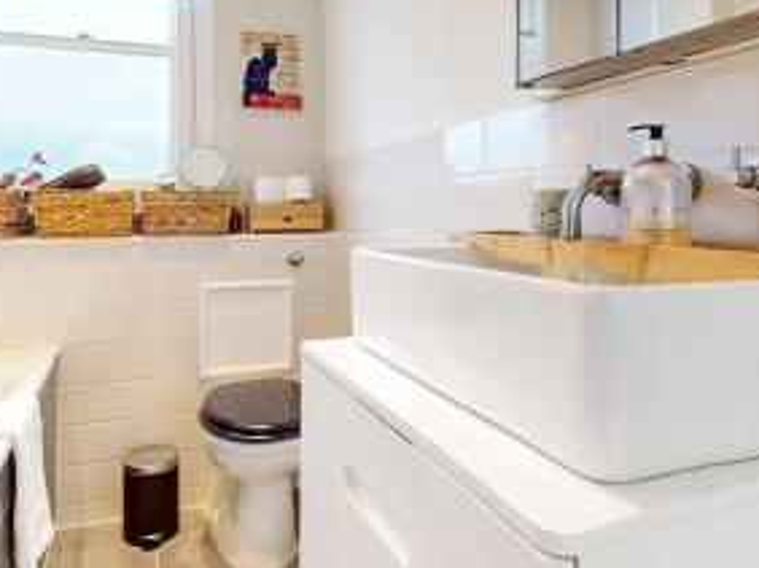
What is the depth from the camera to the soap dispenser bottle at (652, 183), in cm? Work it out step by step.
Opposite edges: (659, 123), (655, 243)
True size parallel to the image plane ≈ 16.7 cm
Size in pixels = √((659 - 655)² + (243 - 123)²) = 120 px
Focal length ≈ 580 px
Depth = focal length · true size / size in pixels = 580 · 16.7 / 120 = 80.7 cm
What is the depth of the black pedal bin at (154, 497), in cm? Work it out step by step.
Opposite edges: (150, 444), (150, 551)
True size parallel to the image plane ≈ 34.5 cm
Size in pixels = 551 - 444 = 107 px
Depth = focal length · true size / size in pixels = 580 · 34.5 / 107 = 187.0 cm
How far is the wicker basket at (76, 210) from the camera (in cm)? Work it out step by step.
Opposite edges: (32, 211), (135, 211)
True size parallel to the image plane ≈ 35.8 cm
Size in pixels = 135 - 32 = 103 px
Depth = focal length · true size / size in pixels = 580 · 35.8 / 103 = 201.6 cm
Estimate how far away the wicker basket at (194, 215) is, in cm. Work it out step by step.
Opposite edges: (138, 212), (234, 212)
True size parallel to the image plane ≈ 35.1 cm
Size in pixels = 234 - 138 = 96 px
Depth = focal length · true size / size in pixels = 580 · 35.1 / 96 = 212.1 cm
